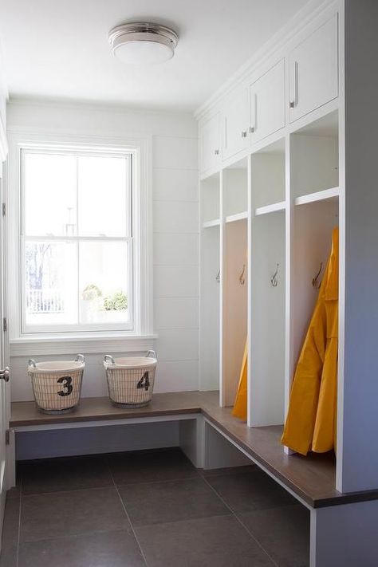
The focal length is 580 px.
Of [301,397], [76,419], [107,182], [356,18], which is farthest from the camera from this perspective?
[107,182]

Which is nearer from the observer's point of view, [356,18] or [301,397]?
[356,18]

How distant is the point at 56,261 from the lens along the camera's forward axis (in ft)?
14.2

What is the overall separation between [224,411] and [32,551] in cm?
151

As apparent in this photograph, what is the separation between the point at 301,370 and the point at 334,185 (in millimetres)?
1001

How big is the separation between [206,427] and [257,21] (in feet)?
8.38

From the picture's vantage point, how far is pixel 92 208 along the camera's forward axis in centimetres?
440

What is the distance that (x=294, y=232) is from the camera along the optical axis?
3.01 m

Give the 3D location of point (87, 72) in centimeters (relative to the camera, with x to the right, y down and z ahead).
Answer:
(-63, -131, 358)

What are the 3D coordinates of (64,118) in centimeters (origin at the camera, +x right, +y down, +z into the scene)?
(-91, -121, 422)

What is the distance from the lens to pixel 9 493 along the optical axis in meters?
3.60

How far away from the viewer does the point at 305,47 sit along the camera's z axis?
2.79 metres

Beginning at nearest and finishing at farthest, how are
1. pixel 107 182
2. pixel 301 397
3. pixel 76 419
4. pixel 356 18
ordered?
1. pixel 356 18
2. pixel 301 397
3. pixel 76 419
4. pixel 107 182

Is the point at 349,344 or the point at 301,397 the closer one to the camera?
the point at 349,344

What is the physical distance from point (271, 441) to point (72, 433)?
5.62 feet

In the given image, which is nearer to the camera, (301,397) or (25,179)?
(301,397)

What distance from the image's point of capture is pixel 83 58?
11.0ft

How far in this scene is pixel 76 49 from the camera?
3215 mm

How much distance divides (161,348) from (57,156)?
1659 millimetres

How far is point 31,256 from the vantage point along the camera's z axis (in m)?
4.29

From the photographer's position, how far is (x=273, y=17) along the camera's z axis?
2.84 metres

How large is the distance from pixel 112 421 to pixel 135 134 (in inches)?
83.5

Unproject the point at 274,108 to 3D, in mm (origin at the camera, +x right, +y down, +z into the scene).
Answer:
(466, -954, 3131)
